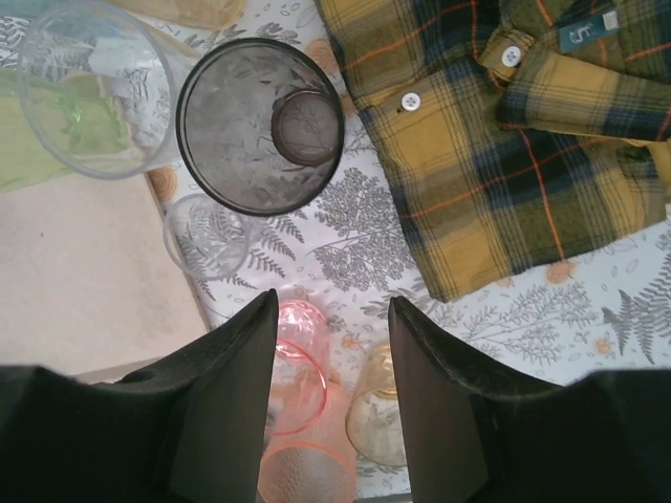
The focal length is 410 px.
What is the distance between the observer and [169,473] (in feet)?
0.201

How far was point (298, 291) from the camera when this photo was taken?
1.217 feet

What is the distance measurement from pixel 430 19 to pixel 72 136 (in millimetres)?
221

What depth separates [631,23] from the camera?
10.23 inches

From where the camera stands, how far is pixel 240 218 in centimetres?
35.4

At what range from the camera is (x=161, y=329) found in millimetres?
396

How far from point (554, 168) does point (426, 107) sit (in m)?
0.099

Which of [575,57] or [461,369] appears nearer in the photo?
[461,369]

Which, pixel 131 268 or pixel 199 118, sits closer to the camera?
pixel 199 118

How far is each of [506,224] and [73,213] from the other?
1.225ft

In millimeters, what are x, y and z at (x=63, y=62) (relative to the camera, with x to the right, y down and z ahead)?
(-139, -95, 206)

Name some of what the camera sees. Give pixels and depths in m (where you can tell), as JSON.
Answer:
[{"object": "plaid shirt", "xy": [503, 136], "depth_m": 0.280}, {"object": "patterned tablecloth", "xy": [356, 225], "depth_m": 0.347}, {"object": "tall grey glass", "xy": [260, 124]}]

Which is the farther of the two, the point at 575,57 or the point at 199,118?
the point at 575,57

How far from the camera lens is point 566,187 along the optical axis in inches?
11.27

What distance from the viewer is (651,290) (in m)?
0.333

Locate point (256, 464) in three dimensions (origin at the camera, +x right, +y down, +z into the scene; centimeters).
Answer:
(-2.2, 5.9, 11.2)

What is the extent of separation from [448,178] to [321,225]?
0.371 ft

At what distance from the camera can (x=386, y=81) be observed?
0.913 feet
